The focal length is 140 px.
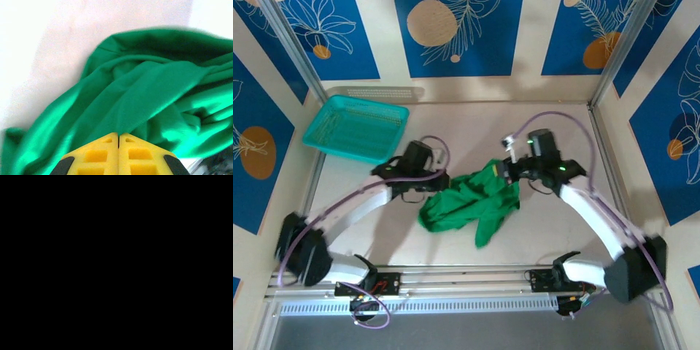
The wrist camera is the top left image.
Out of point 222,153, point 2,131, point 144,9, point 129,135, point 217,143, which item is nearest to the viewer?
point 129,135

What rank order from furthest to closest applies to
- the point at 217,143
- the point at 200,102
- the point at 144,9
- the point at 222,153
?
the point at 222,153 → the point at 144,9 → the point at 217,143 → the point at 200,102

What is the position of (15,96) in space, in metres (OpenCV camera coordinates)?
(-0.132, 0.012, 0.185)

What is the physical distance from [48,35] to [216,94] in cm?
21.9

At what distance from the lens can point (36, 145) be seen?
166 millimetres

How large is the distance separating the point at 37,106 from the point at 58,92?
0.109ft

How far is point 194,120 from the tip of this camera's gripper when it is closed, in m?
0.068

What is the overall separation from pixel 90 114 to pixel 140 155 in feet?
0.319

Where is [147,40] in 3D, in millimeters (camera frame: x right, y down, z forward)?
(44, -69, 209)

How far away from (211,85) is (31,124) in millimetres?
214

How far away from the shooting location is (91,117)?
0.159 metres

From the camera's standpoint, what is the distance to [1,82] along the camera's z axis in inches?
7.06

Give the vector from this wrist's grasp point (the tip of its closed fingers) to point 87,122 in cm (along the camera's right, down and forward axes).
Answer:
(-3.4, 0.4, 6.6)

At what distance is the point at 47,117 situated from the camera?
0.567 feet

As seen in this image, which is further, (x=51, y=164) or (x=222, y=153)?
(x=222, y=153)

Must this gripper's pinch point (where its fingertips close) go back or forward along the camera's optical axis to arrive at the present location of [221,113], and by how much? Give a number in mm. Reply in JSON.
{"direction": "forward", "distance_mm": 25}

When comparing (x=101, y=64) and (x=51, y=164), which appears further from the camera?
(x=101, y=64)

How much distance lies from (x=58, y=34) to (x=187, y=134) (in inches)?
8.34

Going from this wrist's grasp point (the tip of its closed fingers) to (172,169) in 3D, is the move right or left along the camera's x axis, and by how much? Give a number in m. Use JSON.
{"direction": "right", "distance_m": 0.020}

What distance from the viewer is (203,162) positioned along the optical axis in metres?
0.355

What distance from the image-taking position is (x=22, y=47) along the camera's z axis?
0.631 feet

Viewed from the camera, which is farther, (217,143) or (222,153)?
(222,153)

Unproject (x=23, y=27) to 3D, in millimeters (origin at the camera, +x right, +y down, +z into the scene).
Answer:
(-128, -82, 194)

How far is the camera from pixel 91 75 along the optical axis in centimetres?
19.7

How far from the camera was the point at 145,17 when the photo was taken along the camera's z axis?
11.80 inches

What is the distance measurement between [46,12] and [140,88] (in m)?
0.190

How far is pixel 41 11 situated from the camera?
20.6 centimetres
